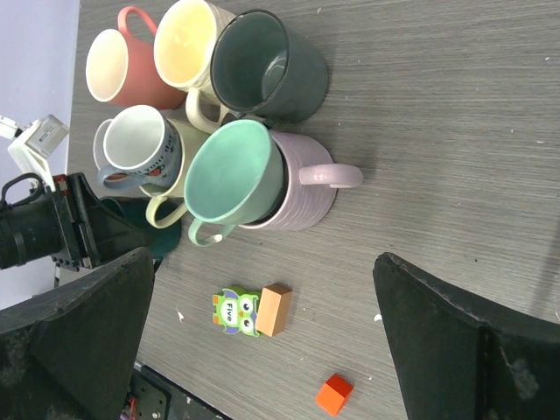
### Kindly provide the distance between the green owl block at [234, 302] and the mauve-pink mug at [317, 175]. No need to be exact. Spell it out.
Two hundred four millimetres

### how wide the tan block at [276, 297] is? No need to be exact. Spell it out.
Thirty-three millimetres

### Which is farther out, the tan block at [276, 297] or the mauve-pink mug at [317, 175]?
The tan block

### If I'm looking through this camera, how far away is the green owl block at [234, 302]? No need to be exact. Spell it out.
Four hundred forty-six millimetres

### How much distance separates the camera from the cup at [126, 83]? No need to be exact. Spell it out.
Four hundred seventeen millimetres

